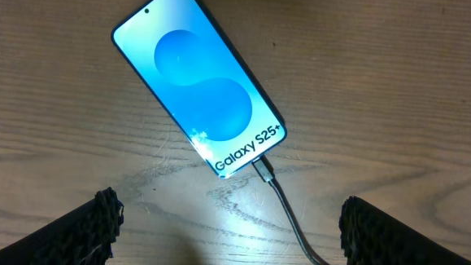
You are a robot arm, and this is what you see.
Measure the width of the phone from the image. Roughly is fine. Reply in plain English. 3 inches or so.
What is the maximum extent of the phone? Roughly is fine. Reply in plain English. Somewhere around 6 inches.
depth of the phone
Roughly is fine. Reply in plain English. Depth: 8 inches.
